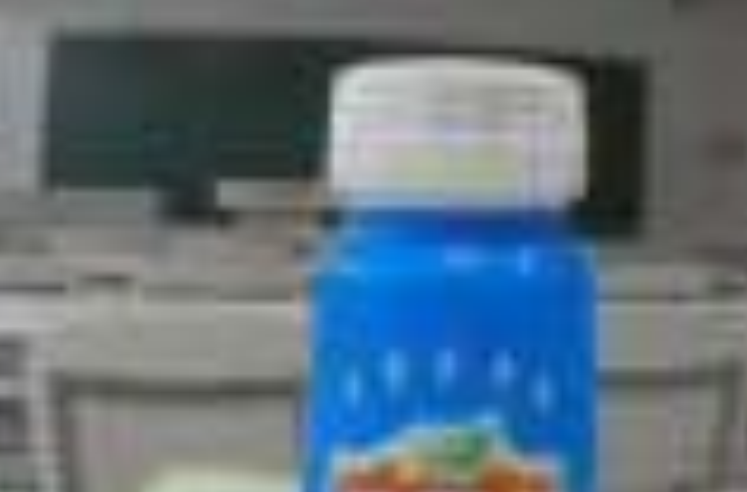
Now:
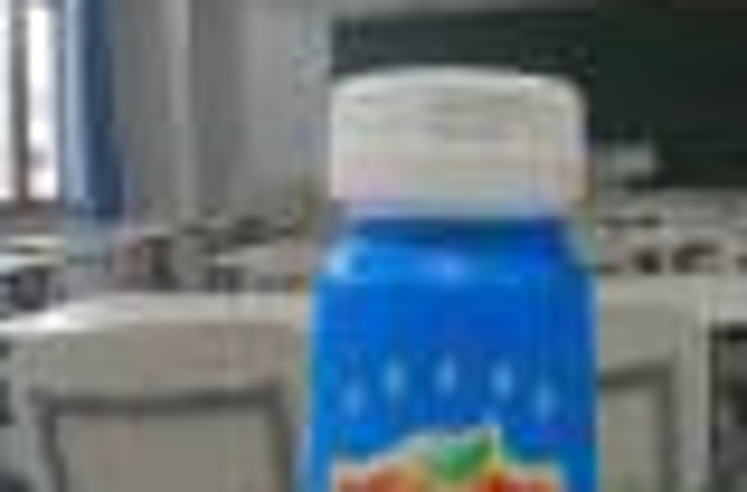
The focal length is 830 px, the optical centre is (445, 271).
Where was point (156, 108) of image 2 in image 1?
out of view
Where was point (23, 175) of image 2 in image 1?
out of view
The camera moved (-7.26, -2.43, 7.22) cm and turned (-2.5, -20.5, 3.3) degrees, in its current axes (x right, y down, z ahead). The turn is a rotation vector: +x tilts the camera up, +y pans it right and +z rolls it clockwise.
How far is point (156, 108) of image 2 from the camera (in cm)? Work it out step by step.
In image 1: out of view, so can't triangulate
Depth by eye ≈ 597.3 cm
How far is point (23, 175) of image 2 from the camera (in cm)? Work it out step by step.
In image 1: out of view, so can't triangulate
Depth by eye ≈ 497.9 cm
